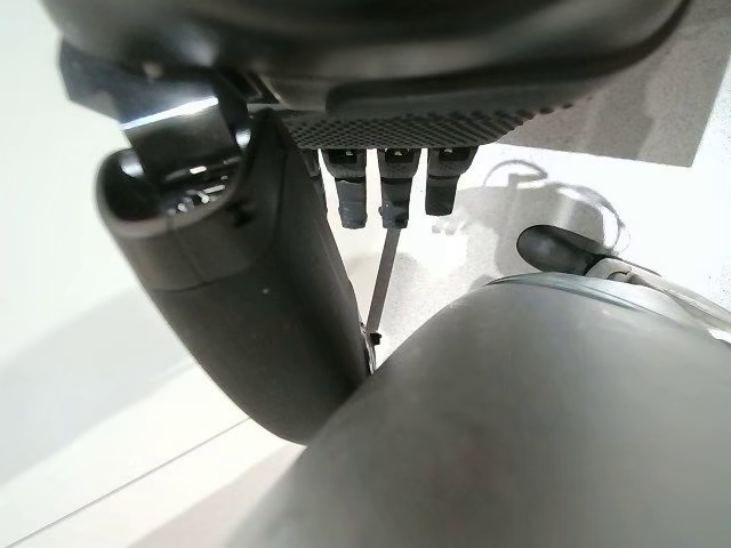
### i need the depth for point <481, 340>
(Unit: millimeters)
That's 88 mm.

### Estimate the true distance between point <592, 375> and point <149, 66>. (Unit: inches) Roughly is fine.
Roughly 4 in.

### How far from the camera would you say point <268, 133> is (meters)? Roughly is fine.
Its depth is about 0.05 m.

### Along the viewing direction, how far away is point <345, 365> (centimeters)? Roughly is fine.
Around 7 cm.

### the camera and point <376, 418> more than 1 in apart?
yes

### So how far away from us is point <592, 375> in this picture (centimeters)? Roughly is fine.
About 9 cm from the camera.

